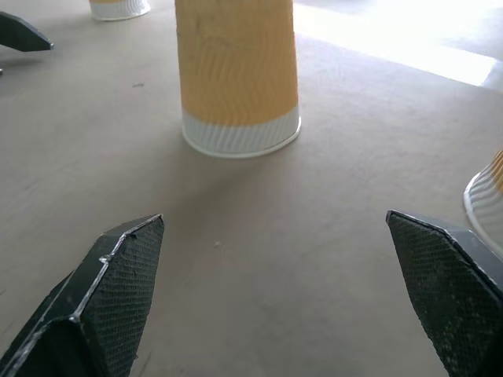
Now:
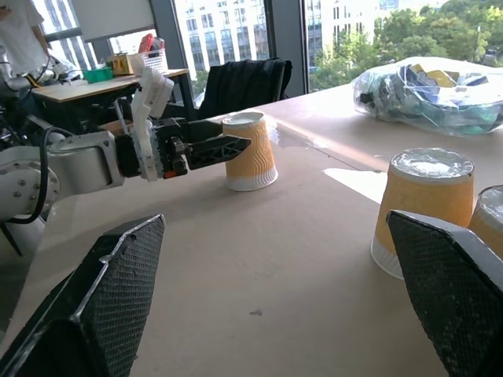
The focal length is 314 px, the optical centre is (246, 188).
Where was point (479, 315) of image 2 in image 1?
on the gripper
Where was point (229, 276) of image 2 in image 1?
[103, 73]
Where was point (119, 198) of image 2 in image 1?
out of view
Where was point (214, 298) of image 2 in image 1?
[88, 87]
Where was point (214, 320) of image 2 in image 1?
[89, 100]
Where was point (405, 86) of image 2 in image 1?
out of view
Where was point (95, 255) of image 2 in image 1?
on the gripper
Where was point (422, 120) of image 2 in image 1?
out of view
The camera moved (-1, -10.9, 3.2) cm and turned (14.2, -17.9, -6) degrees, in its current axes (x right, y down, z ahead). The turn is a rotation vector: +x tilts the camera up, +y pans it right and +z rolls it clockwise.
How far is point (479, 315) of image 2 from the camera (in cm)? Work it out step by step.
Match in image 1: it moves with the camera, so can't triangulate
Depth: about 6.2 cm
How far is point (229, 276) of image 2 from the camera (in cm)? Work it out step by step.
Match in image 1: (103, 73)
Lens distortion: small
Without the rotation = (103, 73) rotated by (-14.2, 17.9, 6) degrees = (222, 154)
Disparity in y = 154 - 276 = -122 px
Pixels from centre = 154 - 188 = -34 px
Depth = (focal length * move down - pixels from centre * move ahead) / disparity = (314 * (-10.9) - (-34) * 3.2) / (-122) = (-3422.6 - (-108.8)) / (-122) = -3313.8 / (-122) = 27.2 cm
